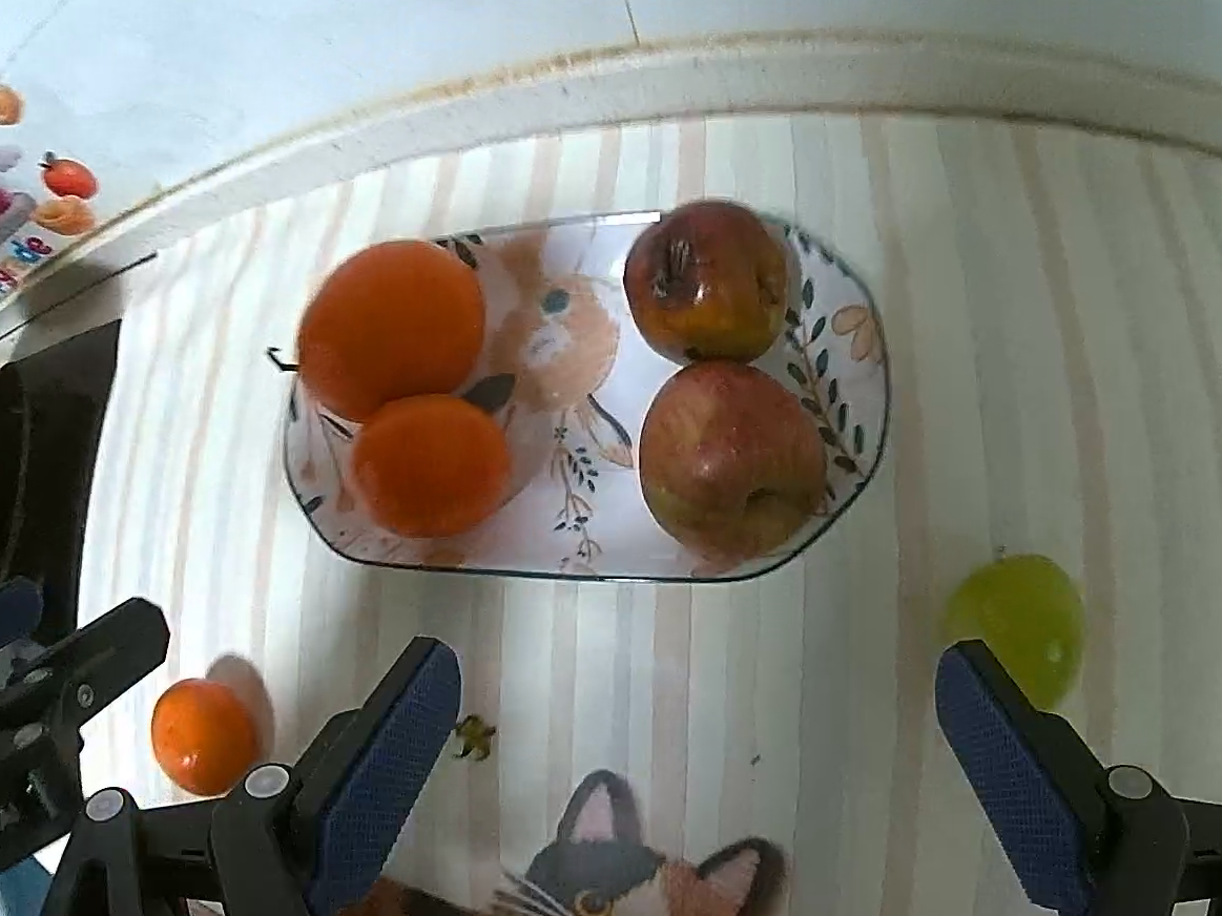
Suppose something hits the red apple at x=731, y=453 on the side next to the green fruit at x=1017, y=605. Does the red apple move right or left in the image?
left
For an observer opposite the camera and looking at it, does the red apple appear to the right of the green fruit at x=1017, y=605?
yes
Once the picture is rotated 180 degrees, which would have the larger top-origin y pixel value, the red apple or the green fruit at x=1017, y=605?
the red apple
